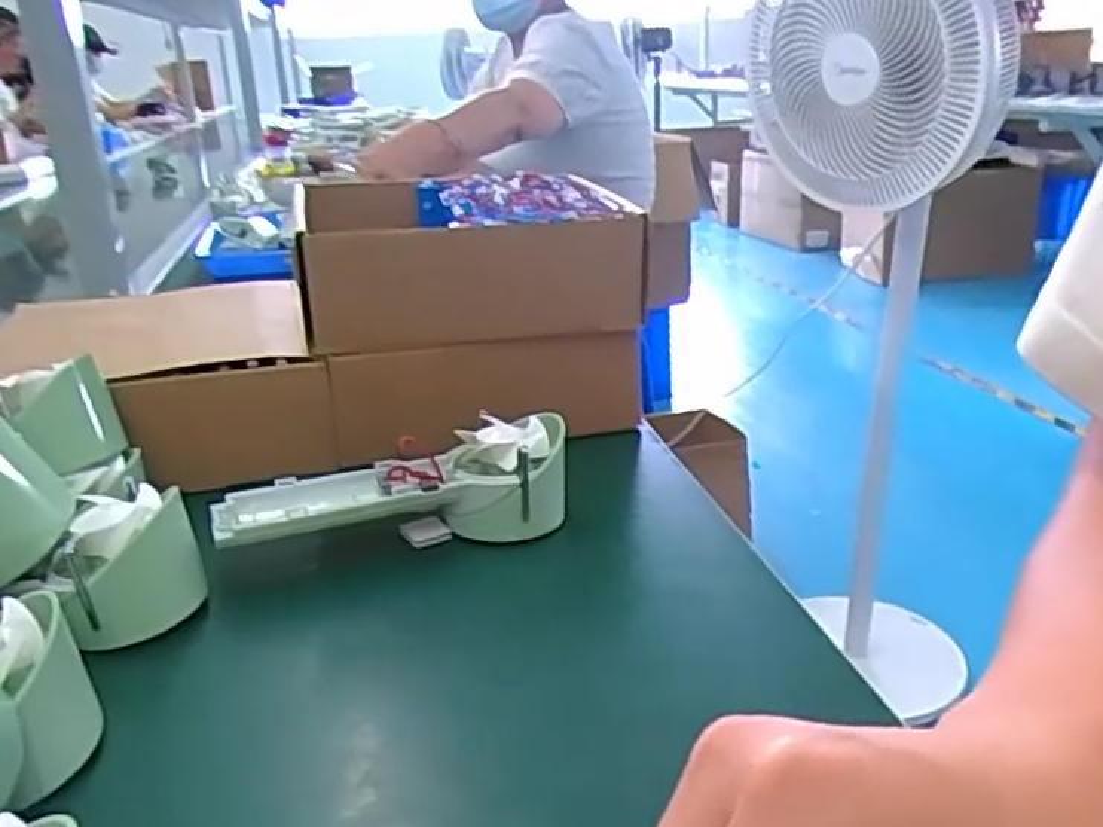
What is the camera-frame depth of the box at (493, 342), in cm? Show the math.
Opposite edges: (305, 319), (641, 319)
True size parallel to the image plane ~ 23.1 cm
Size in pixels = 641 - 305 = 336 px
Focal length ~ 950 px
Depth = focal length * true size / size in pixels = 950 * 23.1 / 336 = 65.3 cm
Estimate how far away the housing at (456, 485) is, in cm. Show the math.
Opposite edges: (209, 506), (566, 491)
True size parallel to the image plane ~ 17.9 cm
Size in pixels = sqrt((566 - 209)**2 + (506 - 491)**2) = 357 px
Depth = focal length * true size / size in pixels = 950 * 17.9 / 357 = 47.6 cm
